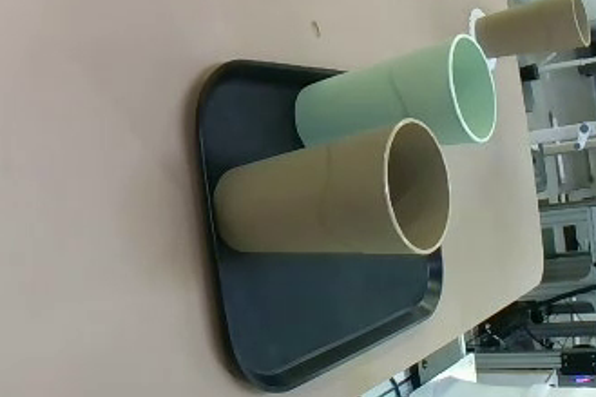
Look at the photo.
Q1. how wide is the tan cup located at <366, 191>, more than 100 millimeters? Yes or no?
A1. No

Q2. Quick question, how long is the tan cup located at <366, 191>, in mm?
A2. 167 millimeters

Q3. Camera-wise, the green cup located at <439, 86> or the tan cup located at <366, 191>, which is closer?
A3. The tan cup

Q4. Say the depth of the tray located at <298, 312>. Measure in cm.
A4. 54.8 centimeters

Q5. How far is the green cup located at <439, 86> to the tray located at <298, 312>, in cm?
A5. 22.2 centimeters

